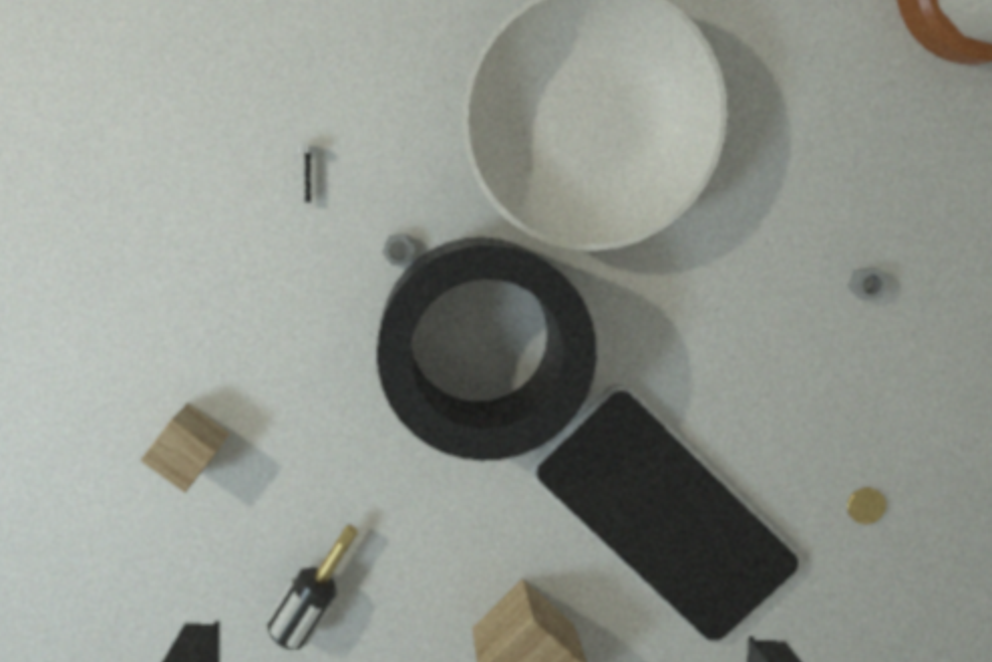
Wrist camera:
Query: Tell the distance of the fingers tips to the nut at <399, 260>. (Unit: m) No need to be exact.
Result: around 0.29 m
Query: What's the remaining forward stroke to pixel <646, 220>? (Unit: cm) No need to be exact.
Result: around 26 cm
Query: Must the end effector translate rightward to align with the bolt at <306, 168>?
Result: no
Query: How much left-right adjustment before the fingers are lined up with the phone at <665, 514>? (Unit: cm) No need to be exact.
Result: 12 cm to the right
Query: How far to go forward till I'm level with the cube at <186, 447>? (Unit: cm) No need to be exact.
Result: around 26 cm
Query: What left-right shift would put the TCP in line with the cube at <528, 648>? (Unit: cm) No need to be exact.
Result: 4 cm to the right
